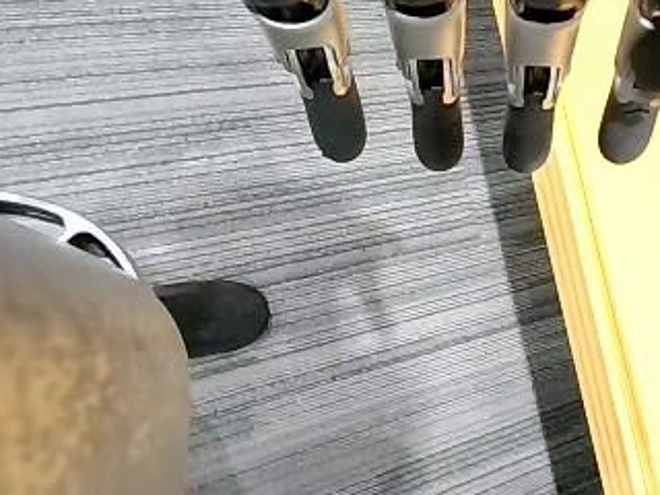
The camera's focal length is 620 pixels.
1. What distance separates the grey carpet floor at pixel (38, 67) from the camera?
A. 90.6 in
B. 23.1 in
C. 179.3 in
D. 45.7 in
B
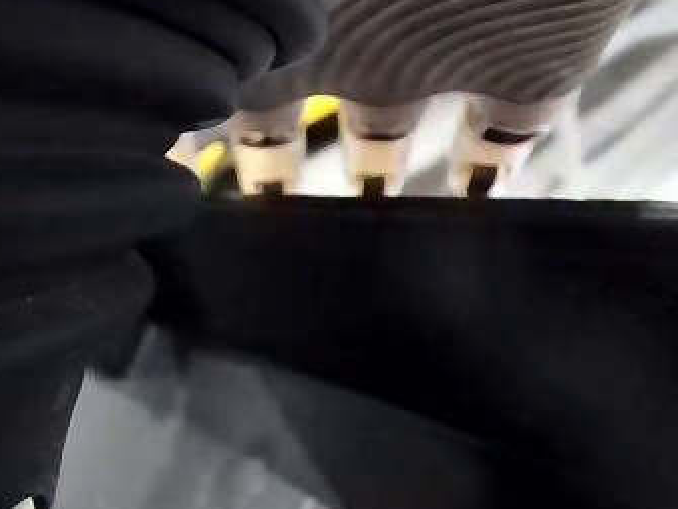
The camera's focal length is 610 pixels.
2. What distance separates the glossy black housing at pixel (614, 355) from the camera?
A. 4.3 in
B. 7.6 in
A
